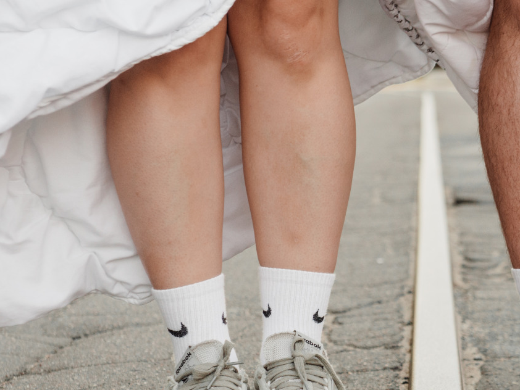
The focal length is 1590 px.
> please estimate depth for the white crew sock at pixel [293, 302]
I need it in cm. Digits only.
168.5
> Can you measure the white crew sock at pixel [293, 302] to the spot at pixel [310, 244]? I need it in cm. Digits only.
6.4
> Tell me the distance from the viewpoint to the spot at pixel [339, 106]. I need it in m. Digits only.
1.652
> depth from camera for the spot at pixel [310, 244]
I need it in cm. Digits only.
167.7
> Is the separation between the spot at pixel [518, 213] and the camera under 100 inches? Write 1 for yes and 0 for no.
1
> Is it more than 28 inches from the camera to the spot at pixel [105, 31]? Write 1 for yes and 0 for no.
1
